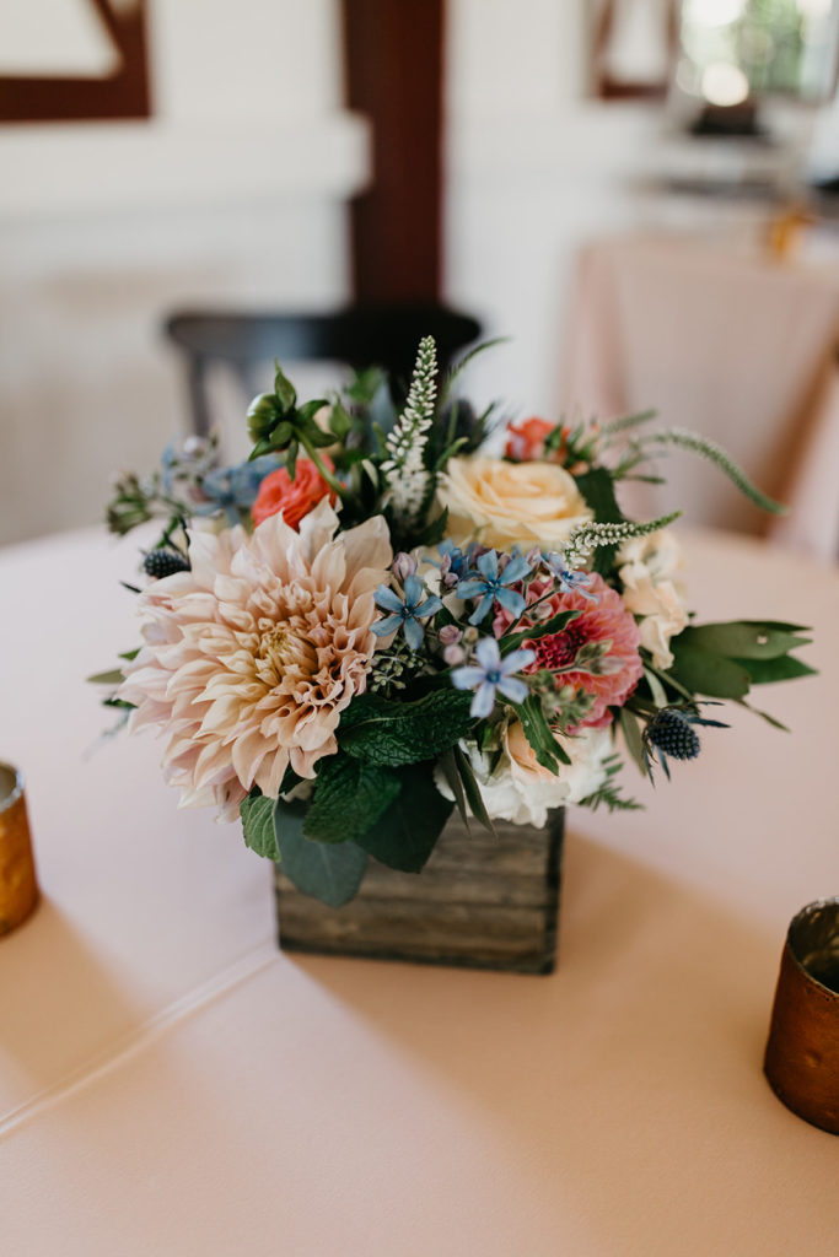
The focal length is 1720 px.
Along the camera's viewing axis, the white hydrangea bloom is 75.4 centimetres out.
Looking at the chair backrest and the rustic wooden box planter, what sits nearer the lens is the rustic wooden box planter.
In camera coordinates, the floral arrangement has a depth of 72.4 centimetres.
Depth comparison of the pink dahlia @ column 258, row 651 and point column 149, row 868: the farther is point column 149, row 868.
